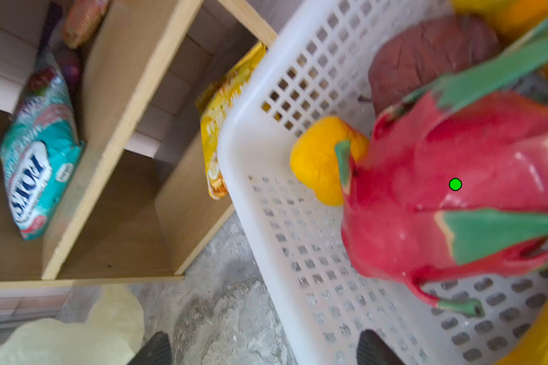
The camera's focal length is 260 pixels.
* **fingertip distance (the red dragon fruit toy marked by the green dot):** 10.3cm
